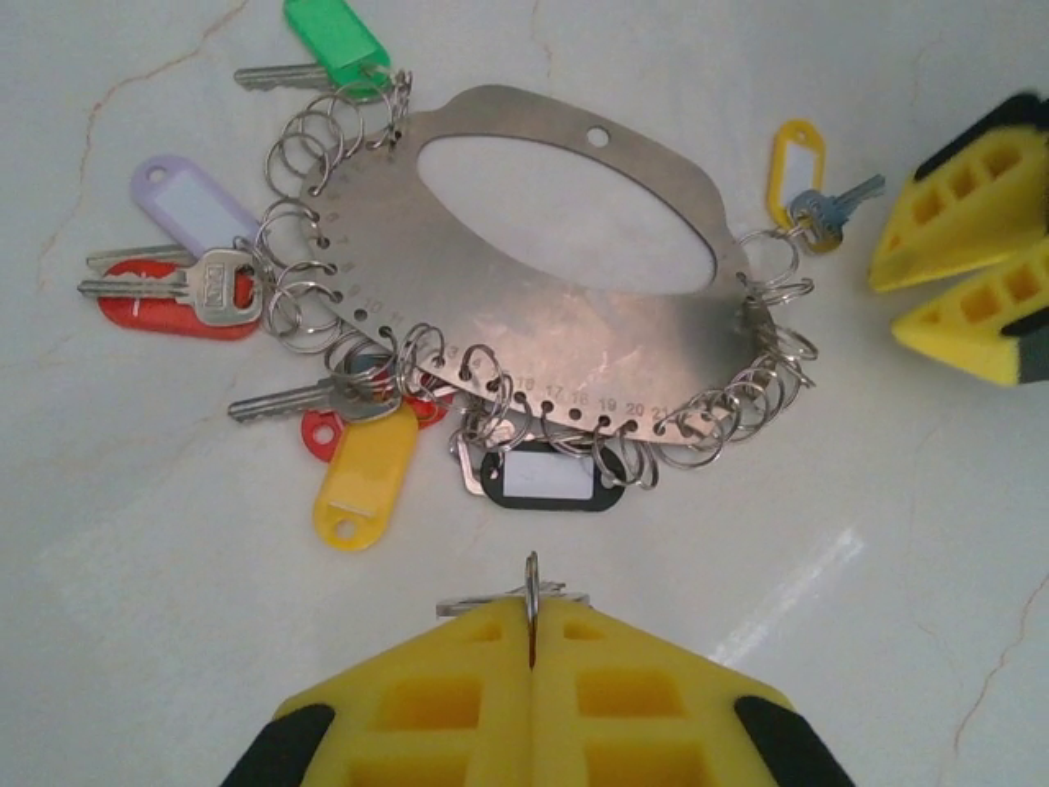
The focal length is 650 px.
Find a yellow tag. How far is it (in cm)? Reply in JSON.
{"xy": [358, 492], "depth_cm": 19.1}
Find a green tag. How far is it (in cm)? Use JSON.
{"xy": [330, 28], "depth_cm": 22.4}
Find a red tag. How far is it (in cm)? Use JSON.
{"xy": [154, 315], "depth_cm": 19.4}
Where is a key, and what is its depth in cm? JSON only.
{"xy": [205, 286], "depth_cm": 19.8}
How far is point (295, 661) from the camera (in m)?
0.185
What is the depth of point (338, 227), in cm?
21.0
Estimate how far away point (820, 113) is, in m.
0.261
